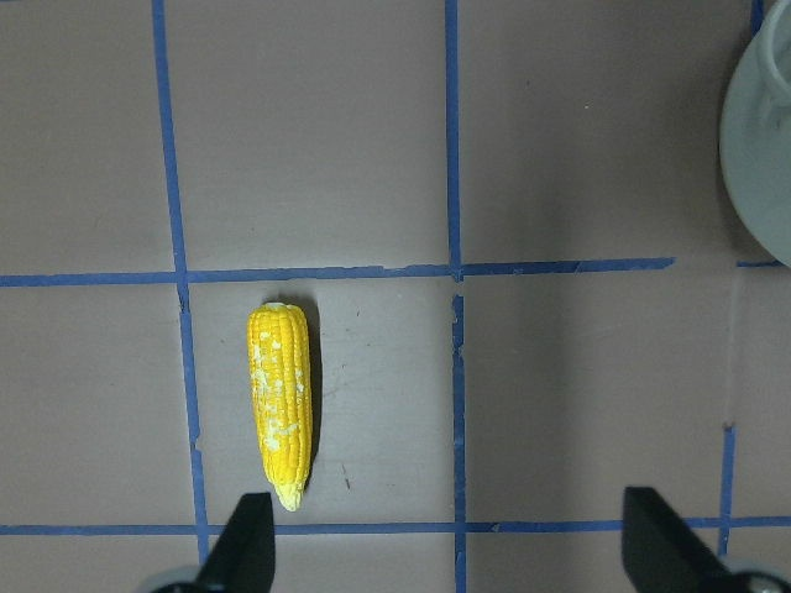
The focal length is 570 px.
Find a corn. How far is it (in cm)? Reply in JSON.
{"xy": [276, 324], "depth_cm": 45.3}
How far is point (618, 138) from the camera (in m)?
0.47
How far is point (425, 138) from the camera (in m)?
0.47
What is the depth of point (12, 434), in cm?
52.1
